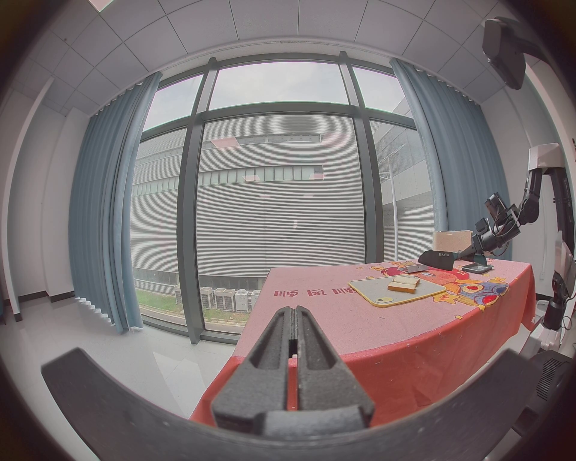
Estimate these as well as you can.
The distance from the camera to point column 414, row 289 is 12.8 in.
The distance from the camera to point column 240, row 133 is 47.1 in.
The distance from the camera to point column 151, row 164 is 46.2 in.
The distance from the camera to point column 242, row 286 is 47.1 in.
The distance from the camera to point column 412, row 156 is 45.2 in.
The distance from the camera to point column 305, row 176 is 47.0 in.
